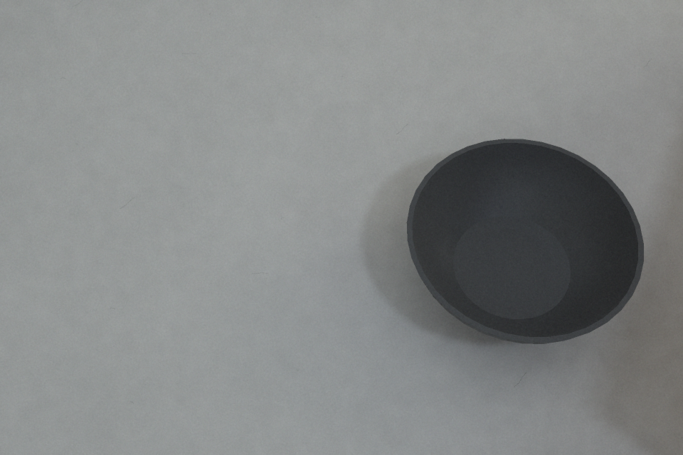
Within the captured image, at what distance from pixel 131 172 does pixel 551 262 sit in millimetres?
265

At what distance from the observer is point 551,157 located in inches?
18.90

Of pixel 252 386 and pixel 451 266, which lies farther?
pixel 451 266

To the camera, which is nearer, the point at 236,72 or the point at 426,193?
the point at 426,193

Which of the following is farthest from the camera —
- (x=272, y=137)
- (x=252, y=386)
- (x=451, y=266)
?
(x=272, y=137)

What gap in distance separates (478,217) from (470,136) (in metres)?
0.066

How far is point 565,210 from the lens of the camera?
0.488m

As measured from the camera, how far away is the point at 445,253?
479mm

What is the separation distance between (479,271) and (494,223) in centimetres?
3.5

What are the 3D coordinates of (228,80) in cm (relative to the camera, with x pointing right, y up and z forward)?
(-7.7, 10.0, 55.7)

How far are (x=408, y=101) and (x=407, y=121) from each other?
0.018m

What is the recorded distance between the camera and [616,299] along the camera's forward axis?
435 millimetres

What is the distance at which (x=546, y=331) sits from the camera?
44.5cm

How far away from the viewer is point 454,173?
1.577ft

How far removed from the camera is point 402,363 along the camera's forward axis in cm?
45.3

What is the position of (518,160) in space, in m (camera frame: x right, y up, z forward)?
(0.105, 0.040, 0.486)

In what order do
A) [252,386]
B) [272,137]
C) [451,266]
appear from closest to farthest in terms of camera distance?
[252,386]
[451,266]
[272,137]

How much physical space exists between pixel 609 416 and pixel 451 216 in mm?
142

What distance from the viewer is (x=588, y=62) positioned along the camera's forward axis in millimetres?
568

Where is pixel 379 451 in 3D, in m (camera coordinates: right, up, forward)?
(0.020, -0.118, 0.428)

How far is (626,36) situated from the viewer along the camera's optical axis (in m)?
0.581

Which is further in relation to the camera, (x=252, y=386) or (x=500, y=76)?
(x=500, y=76)
